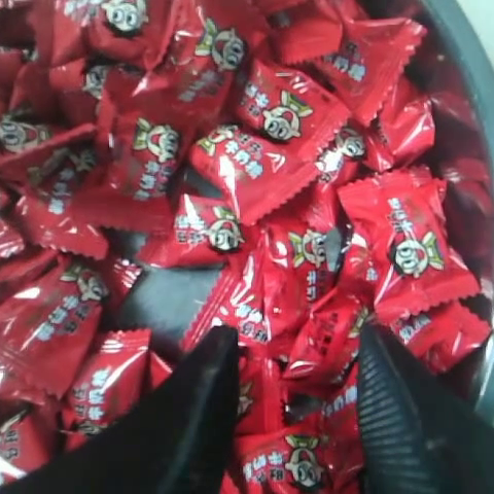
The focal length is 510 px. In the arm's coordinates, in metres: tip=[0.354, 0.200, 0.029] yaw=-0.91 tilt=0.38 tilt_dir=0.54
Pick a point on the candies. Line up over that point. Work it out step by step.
Candies: pixel (275, 124)
Going straight down, the gripper lands at: (295, 338)
Offset right in the image ≈ -0.007 m
Offset up in the image ≈ 0.063 m
Image right, in the arm's axes = (cos(yaw), sin(yaw)) = (cos(-0.91), sin(-0.91)) = (0.614, -0.790)
Image up, in the arm's axes = (-sin(yaw), cos(yaw)) = (0.790, 0.614)
Move = offset right × image right + offset up × image up = -0.007 × (0.614, -0.790) + 0.063 × (0.790, 0.614) = (0.045, 0.044) m
Goal = tip + move = (0.354, 0.200) + (0.045, 0.044) = (0.399, 0.244) m
Length of the move = √(0.045² + 0.044²) = 0.063 m
Lined up before the move (within 0.02 m)? 0.063 ≥ 0.02, so no
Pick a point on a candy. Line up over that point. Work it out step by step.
Candy: pixel (325, 345)
Going straight down, the gripper lands at: (295, 338)
Offset right in the image ≈ 0.009 m
Offset up in the image ≈ -0.002 m
Image right, in the arm's axes = (cos(yaw), sin(yaw)) = (cos(-0.91), sin(-0.91)) = (0.614, -0.790)
Image up, in the arm's axes = (-sin(yaw), cos(yaw)) = (0.790, 0.614)
Move = offset right × image right + offset up × image up = 0.009 × (0.614, -0.790) + (-0.002) × (0.790, 0.614) = (0.004, -0.008) m
Goal = tip + move = (0.354, 0.200) + (0.004, -0.008) = (0.358, 0.192) m
Length of the move = √(0.004² + (-0.008)²) = 0.009 m
Lined up before the move (within 0.02 m)? 0.009 < 0.02, so yes
